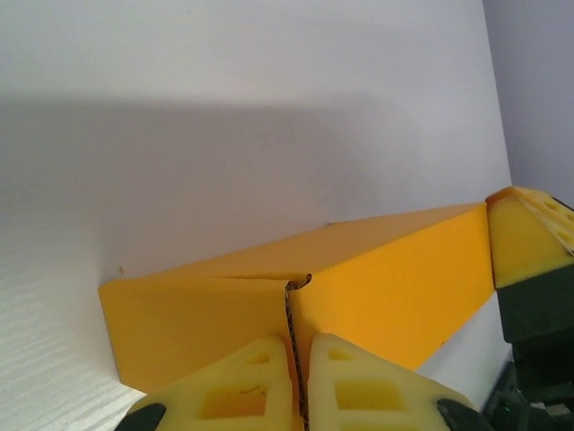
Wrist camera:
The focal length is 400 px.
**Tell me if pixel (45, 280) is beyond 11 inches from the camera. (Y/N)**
N

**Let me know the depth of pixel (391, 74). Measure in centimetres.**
Looks like 33.4 centimetres.

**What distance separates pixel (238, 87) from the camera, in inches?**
Pixel (238, 87) sits about 8.1 inches away.

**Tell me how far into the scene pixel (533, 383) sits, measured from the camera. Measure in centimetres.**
I'd say 20.7 centimetres.

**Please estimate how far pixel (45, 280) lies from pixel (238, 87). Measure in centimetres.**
I get 12.8 centimetres.

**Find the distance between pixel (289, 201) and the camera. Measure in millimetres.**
Estimated at 230 millimetres.

